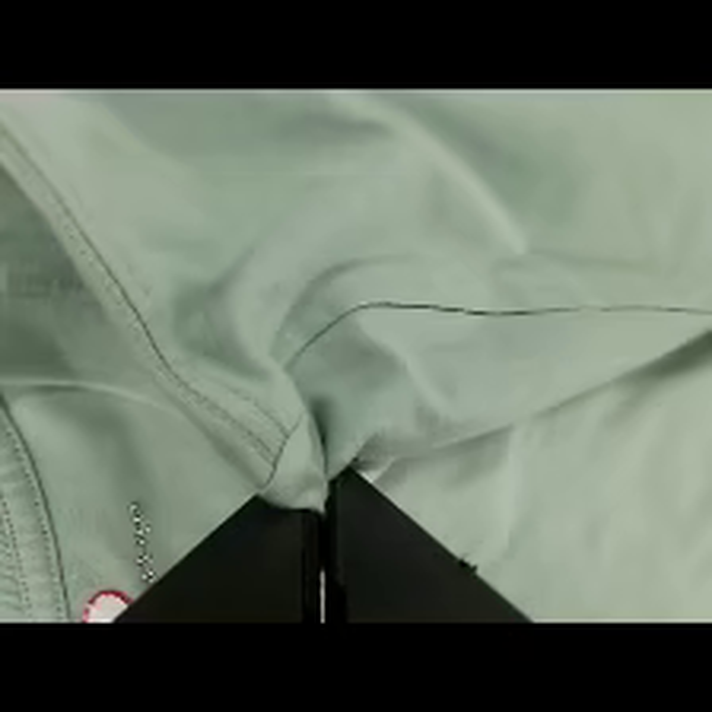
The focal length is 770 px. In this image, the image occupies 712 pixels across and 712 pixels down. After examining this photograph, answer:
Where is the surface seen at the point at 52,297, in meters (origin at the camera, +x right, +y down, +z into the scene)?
(-0.071, -0.018, 0.193)

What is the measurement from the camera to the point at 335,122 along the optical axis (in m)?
0.207

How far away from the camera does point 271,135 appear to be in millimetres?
203

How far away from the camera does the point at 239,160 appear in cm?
20.5

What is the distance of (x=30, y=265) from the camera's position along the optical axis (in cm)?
18.8

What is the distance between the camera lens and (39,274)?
0.190 metres

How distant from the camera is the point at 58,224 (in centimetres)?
18.1

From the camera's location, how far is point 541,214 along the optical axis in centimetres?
24.0

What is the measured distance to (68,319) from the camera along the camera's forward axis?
0.196 metres

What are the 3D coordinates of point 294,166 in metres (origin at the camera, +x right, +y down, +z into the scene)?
(-0.011, -0.056, 0.211)

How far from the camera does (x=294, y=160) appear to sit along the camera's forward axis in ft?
0.691
